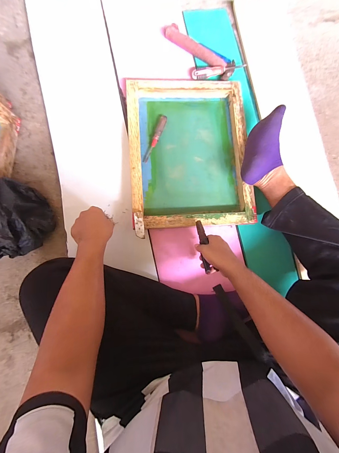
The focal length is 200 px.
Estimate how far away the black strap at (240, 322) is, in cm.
51.8
